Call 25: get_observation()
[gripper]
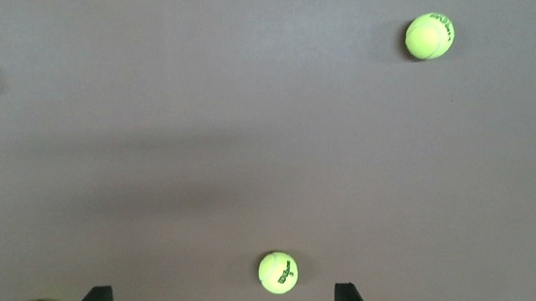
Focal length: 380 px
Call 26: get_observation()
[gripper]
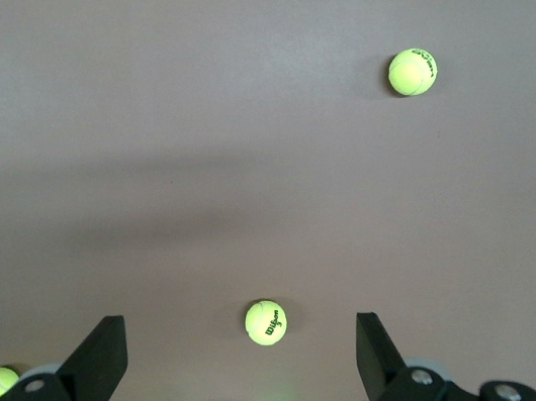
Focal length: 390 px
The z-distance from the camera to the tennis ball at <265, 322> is 61.9 cm.
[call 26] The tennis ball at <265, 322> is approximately 6.9 cm in width.
